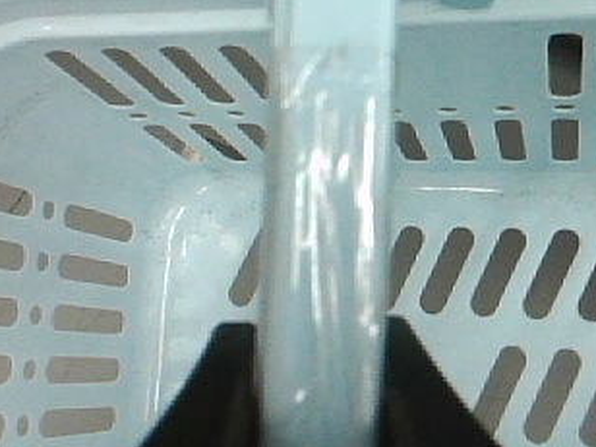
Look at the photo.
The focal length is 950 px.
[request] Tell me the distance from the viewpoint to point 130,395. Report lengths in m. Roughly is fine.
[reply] Roughly 0.35 m.
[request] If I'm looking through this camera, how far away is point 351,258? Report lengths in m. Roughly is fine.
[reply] Roughly 0.10 m.
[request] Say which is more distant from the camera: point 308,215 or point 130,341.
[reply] Point 130,341.
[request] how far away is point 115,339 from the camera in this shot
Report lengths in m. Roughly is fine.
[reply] Roughly 0.34 m.
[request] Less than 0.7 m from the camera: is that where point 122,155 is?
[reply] Yes.
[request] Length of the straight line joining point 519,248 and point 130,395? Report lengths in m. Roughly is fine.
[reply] Roughly 0.15 m.
